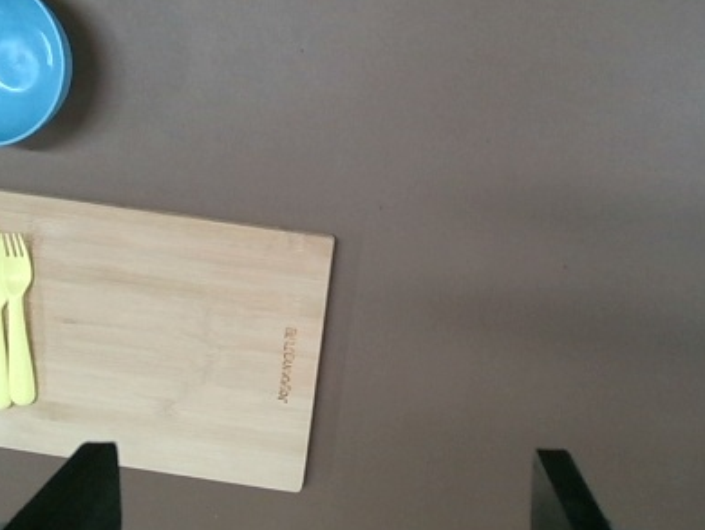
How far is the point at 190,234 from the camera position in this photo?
603mm

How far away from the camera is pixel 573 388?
2.063ft

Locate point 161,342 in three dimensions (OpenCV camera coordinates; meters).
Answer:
(-0.168, 0.068, 0.628)

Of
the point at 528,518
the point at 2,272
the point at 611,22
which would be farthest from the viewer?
the point at 528,518

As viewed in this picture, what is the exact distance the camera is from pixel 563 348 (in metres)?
0.621

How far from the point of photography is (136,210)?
60.2 centimetres

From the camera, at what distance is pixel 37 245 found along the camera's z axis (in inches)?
24.18

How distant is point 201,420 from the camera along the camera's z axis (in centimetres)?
64.4

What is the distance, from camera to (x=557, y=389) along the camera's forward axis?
0.630 metres

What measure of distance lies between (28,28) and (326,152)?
264 mm

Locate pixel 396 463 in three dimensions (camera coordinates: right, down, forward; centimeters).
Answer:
(4.1, 18.2, 65.4)

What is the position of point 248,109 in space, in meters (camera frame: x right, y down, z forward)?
(-0.088, -0.132, 0.590)

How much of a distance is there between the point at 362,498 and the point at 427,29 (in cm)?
42.5

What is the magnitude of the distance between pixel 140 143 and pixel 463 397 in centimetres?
36.2

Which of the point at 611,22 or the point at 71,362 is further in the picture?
the point at 71,362

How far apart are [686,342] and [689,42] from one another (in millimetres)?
259

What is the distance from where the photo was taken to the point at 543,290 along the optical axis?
2.004ft

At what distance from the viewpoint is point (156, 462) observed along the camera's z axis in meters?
0.656

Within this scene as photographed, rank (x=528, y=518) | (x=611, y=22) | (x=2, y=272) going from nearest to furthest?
(x=611, y=22) → (x=2, y=272) → (x=528, y=518)

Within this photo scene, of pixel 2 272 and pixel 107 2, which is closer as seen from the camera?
pixel 107 2

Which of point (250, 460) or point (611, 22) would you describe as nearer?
point (611, 22)

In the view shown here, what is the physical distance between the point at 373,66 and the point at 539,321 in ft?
0.866

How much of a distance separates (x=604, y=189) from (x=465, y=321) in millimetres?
165
